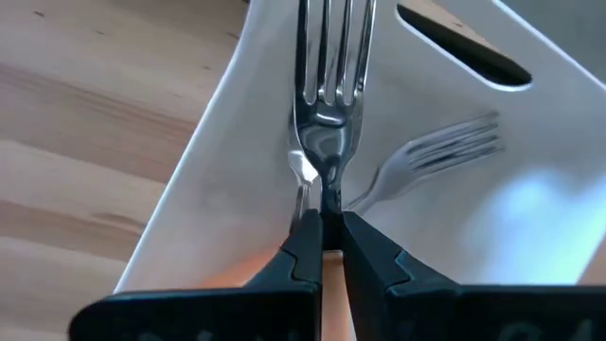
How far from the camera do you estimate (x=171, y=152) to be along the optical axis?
0.151 metres

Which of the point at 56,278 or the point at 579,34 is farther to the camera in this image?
the point at 579,34

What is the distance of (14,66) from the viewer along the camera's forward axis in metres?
0.134

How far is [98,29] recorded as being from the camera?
0.139m

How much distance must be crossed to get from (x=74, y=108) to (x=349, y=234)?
140 mm

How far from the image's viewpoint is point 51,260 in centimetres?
14.8

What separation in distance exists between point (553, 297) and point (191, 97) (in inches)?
5.97

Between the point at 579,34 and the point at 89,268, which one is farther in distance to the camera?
the point at 579,34

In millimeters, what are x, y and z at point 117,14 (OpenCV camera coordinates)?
(-87, -71, 139)

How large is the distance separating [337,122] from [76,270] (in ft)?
0.480

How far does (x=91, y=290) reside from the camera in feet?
0.501

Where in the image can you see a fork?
(330,65)

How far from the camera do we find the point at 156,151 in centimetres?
15.0

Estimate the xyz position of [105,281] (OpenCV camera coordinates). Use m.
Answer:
(-0.102, 0.056, 0.154)

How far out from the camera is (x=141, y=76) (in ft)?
0.474

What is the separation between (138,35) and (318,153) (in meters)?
0.104

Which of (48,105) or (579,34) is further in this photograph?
(579,34)

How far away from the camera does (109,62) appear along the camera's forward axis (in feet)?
0.463
